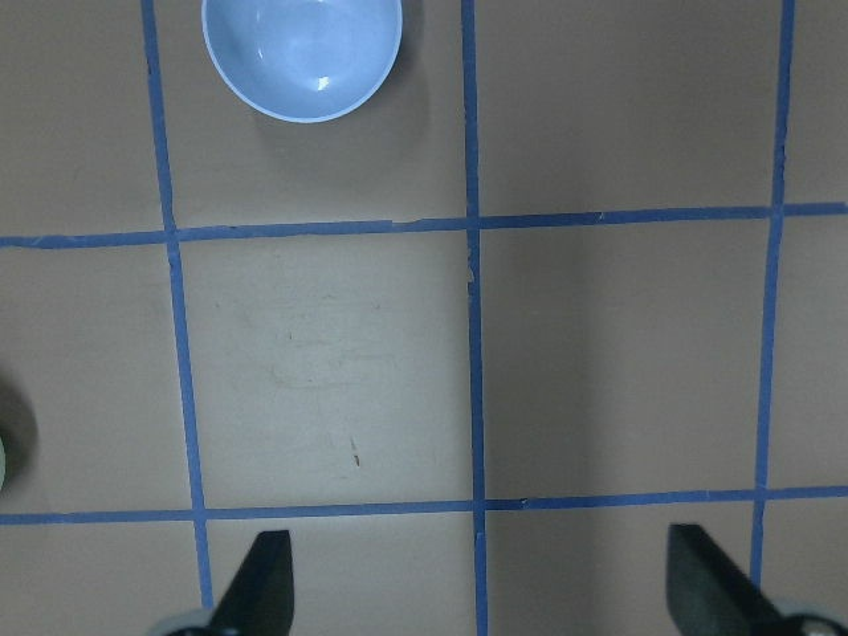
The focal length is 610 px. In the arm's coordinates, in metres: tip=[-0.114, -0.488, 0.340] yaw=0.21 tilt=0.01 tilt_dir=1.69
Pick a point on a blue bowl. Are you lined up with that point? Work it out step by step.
Blue bowl: pixel (305, 60)
Going straight down, the gripper lands at: (445, 346)
Error right in the image ≈ -0.102 m
Error up in the image ≈ 0.223 m
Image right, in the arm's axes = (cos(yaw), sin(yaw)) = (cos(0.21), sin(0.21)) = (0.978, 0.208)
Image up, in the arm's axes = (-sin(yaw), cos(yaw)) = (-0.208, 0.978)
Move = error right · image right + error up · image up = -0.102 · (0.978, 0.208) + 0.223 · (-0.208, 0.978) = (-0.146, 0.197) m
Goal = tip + move = (-0.114, -0.488) + (-0.146, 0.197) = (-0.260, -0.291) m
Length of the move = √((-0.146)² + 0.197²) = 0.245 m
Lined up (within 0.02 m)? 0.245 ≥ 0.02, so no
